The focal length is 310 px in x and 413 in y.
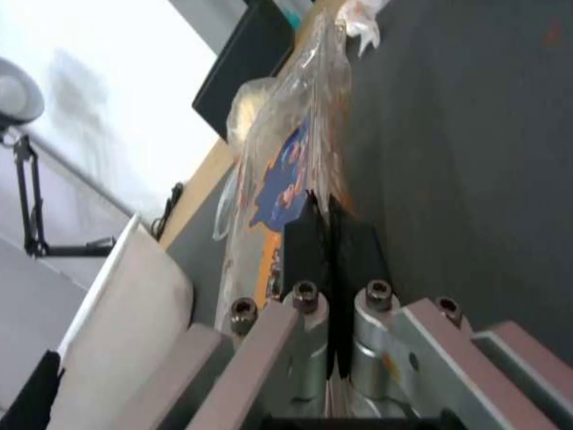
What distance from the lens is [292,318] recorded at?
3.08 inches

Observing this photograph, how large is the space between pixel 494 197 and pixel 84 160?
108.5cm

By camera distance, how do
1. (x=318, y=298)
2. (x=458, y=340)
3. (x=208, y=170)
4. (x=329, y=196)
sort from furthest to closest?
(x=208, y=170) → (x=329, y=196) → (x=318, y=298) → (x=458, y=340)

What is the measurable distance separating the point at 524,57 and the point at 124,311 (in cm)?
31.6

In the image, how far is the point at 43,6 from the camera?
72.9 cm

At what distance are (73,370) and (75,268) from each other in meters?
1.088

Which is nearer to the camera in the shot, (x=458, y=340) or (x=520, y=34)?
(x=458, y=340)

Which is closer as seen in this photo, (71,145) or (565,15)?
(565,15)

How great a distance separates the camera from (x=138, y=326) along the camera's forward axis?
28.7 centimetres

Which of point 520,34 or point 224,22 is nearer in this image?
point 520,34

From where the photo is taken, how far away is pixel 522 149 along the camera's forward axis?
0.127m

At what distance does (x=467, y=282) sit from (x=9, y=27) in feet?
3.430

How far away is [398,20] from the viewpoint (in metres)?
0.269

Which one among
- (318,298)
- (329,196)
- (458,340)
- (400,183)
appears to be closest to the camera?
(458,340)

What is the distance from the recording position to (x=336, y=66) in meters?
0.183

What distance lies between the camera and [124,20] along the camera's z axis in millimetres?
715

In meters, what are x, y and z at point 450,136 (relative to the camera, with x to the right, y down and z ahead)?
(0.087, -0.031, 0.162)

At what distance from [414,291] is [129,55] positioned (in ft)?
2.686

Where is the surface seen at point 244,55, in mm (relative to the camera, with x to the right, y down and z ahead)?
(-76, -222, 578)

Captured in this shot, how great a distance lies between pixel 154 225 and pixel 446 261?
920mm

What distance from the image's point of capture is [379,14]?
0.307m

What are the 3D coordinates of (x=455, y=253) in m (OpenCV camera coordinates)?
(0.072, 0.012, 0.131)

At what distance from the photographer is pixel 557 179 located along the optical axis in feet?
0.364
